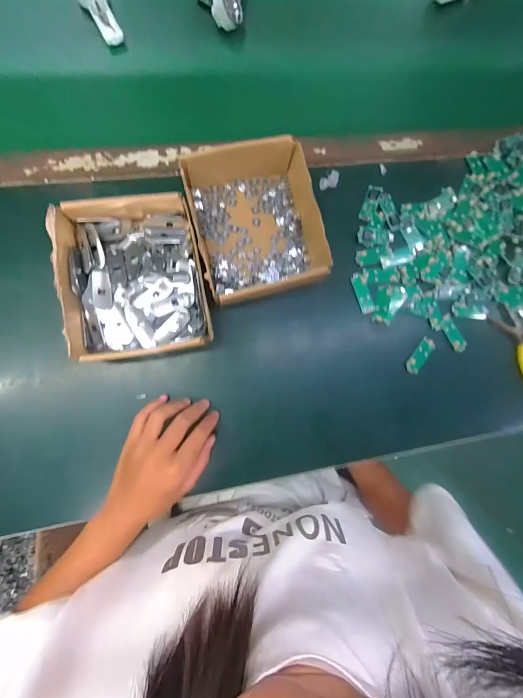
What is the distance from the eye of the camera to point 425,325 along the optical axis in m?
0.398

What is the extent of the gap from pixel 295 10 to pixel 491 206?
38.8cm

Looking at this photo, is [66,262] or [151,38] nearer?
[66,262]

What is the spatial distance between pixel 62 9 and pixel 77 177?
0.859 feet

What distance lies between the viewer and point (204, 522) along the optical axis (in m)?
0.342

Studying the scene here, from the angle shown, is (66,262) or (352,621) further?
(66,262)

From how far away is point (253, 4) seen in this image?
16.01 inches

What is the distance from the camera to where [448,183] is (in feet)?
1.356

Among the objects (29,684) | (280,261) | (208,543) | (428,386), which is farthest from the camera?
(428,386)

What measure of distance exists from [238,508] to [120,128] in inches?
21.69

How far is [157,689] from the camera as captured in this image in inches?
7.23

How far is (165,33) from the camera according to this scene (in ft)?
1.319

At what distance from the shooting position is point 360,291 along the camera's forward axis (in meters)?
0.390

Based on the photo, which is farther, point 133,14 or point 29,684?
point 133,14

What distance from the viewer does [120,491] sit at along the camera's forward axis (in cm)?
29.5

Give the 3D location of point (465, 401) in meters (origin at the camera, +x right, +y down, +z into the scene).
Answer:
(0.351, 0.090, 0.505)

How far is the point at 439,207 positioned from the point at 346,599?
1.543 ft

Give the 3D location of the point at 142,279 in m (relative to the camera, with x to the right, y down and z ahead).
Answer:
(-0.136, -0.079, 0.335)

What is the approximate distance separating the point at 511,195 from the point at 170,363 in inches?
20.10

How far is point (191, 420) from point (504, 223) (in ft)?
1.643

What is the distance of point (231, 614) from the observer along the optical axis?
20.7cm

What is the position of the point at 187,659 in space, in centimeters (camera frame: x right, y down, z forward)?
(-4.6, 19.4, 18.4)

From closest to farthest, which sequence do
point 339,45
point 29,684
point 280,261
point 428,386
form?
point 29,684, point 280,261, point 339,45, point 428,386
